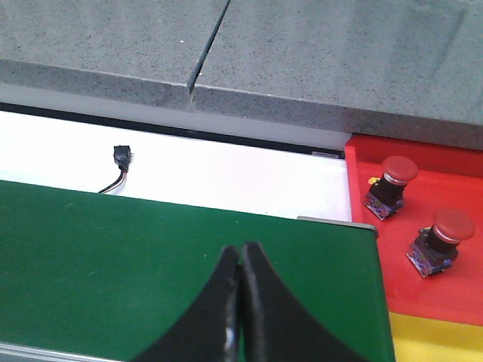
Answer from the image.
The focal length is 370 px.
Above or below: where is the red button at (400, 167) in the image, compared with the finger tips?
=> Above
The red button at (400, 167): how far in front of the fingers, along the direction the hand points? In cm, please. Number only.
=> 29
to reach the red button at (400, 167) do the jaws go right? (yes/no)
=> Yes
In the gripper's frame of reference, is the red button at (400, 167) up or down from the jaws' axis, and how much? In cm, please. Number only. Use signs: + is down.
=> 7
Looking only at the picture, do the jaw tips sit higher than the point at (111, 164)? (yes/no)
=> No
